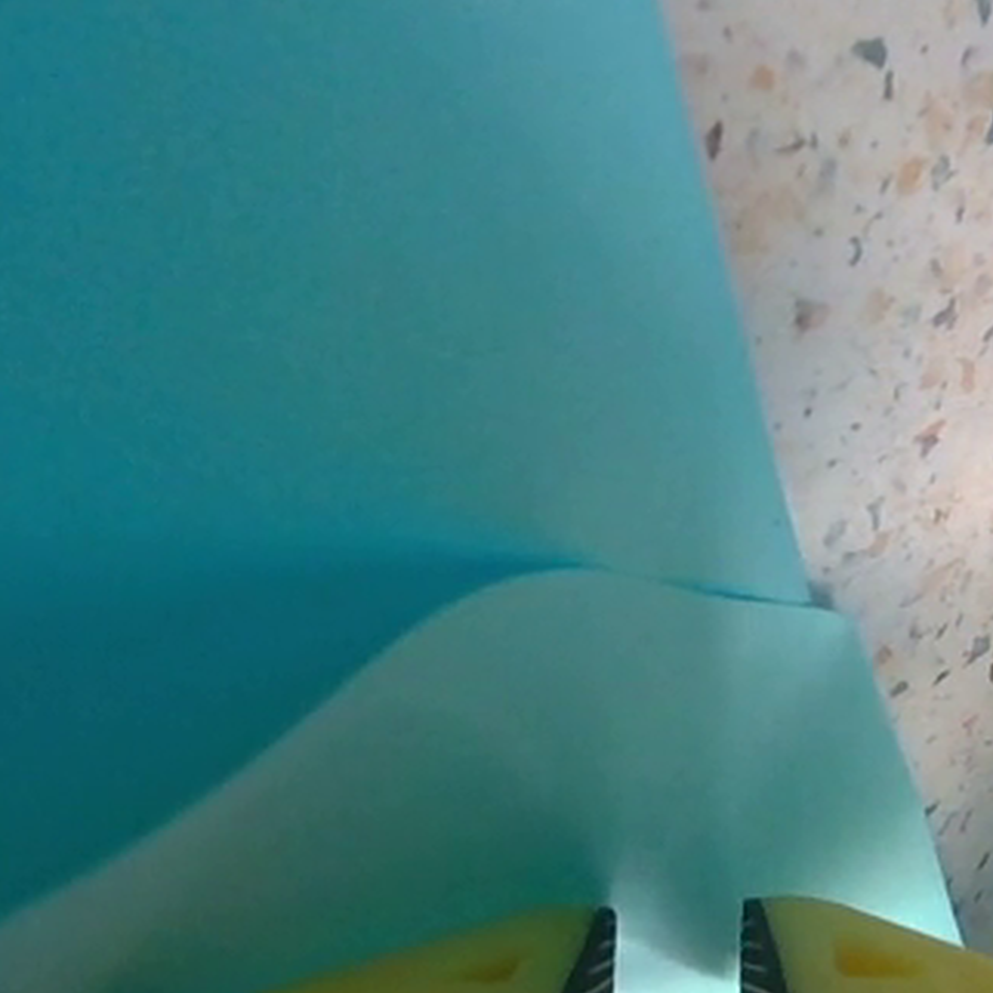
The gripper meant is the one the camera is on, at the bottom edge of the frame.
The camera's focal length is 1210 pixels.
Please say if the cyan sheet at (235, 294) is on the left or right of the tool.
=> left
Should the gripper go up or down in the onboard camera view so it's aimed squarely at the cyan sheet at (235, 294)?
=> up
